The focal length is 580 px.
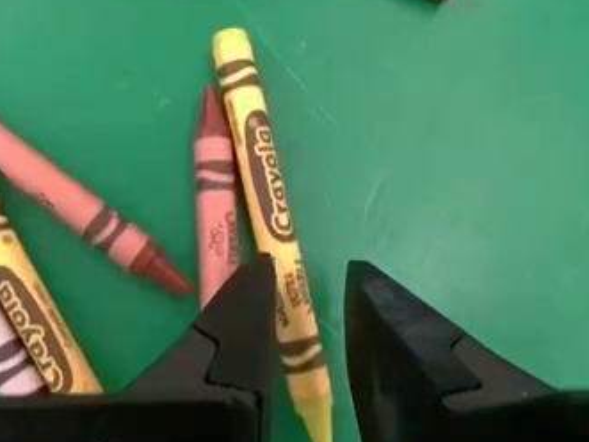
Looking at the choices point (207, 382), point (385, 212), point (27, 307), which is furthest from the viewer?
point (385, 212)

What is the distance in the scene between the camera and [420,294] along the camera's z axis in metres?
0.131

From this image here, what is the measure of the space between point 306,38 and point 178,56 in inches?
1.20

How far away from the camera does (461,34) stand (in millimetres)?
143

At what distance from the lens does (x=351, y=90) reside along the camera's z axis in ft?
0.448

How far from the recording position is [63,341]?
0.113m

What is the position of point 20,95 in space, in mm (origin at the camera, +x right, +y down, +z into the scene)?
(-61, -28, 124)

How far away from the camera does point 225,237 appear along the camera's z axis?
118 mm

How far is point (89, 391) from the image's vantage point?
11.3cm

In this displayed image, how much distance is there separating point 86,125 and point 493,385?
98 millimetres

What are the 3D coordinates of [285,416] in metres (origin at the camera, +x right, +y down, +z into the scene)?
(-0.002, 0.040, 0.122)

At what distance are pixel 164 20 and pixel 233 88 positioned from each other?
0.027 metres

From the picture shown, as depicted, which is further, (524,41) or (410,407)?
(524,41)

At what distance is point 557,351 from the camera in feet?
0.442

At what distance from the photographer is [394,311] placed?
0.275 feet

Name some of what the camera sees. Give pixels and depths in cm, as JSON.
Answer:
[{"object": "yellow crayon", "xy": [269, 204], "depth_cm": 11.8}]

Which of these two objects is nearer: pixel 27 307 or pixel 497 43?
pixel 27 307

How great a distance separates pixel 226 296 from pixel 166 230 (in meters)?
0.043
